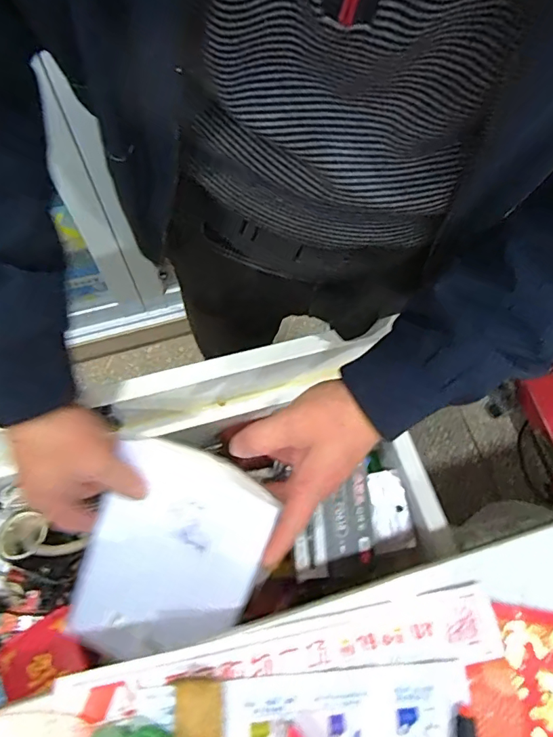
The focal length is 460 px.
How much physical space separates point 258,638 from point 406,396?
0.614ft

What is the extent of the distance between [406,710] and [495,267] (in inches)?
11.01

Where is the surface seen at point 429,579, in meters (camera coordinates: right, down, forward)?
(0.107, 0.148, 0.321)

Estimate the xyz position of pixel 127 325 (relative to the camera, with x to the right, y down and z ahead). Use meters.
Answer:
(-0.381, -0.110, 1.166)

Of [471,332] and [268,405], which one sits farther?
[268,405]

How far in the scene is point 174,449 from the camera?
0.38 m

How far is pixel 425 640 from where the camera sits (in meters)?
0.30

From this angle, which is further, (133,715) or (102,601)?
(102,601)

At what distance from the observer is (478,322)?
0.28m

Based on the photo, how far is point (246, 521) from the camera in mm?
362

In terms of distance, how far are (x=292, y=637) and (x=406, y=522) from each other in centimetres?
21.1

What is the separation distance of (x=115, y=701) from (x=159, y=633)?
0.11m

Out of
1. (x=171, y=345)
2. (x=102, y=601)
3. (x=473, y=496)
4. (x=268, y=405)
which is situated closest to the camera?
(x=102, y=601)

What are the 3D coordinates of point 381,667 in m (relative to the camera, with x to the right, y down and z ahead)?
(0.068, 0.193, 0.295)

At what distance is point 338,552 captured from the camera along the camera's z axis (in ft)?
1.43

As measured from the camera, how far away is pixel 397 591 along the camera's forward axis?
0.32m

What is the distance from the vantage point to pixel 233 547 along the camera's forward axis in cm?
36.4

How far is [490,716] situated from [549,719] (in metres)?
0.04

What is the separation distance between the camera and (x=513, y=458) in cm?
118.2

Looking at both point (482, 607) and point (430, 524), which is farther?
point (430, 524)

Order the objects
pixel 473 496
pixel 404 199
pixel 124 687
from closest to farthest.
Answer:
1. pixel 404 199
2. pixel 124 687
3. pixel 473 496

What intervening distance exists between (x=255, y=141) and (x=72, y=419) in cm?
21.8

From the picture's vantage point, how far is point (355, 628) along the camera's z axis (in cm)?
30.6
